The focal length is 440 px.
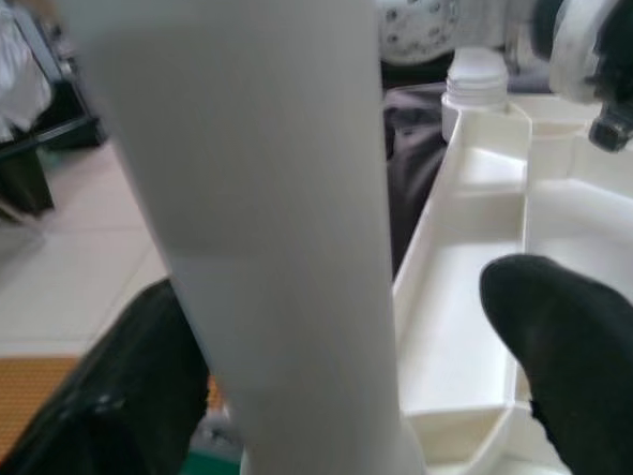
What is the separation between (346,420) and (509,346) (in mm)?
40

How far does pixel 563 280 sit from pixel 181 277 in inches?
2.65

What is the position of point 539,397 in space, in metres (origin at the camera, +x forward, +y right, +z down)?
(0.080, 0.042, 0.030)

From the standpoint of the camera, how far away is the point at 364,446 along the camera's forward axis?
8.6 centimetres

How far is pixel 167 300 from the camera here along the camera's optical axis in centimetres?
7.3

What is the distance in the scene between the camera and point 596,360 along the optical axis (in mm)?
66

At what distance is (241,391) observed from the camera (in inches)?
2.98

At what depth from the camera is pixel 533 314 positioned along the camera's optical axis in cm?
8.2

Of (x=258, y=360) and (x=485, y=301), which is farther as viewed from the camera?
(x=485, y=301)

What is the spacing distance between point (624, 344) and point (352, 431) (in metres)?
0.047

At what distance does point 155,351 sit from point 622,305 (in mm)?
75

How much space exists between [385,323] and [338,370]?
0.015 metres

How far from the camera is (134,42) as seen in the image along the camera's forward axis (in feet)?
0.180

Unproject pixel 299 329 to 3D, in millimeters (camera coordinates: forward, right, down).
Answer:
(64, -3, 14)

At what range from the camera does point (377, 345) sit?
0.079 meters

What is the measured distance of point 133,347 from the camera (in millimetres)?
65

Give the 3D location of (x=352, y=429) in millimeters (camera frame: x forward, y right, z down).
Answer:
(80, 7, 35)

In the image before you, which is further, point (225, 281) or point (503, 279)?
point (503, 279)

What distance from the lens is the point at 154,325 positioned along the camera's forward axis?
68mm
